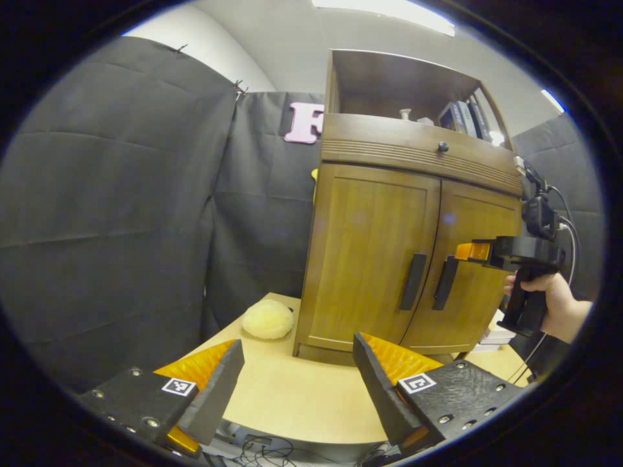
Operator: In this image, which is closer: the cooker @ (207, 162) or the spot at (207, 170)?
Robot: I can't answer that: there isn't a cooker in the photo.
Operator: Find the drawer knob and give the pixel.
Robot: (442, 147)
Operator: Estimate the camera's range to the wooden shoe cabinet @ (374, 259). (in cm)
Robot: 47.7 cm
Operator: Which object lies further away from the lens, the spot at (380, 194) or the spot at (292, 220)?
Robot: the spot at (292, 220)
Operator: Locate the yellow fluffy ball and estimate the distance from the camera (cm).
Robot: (268, 319), 63.3 cm
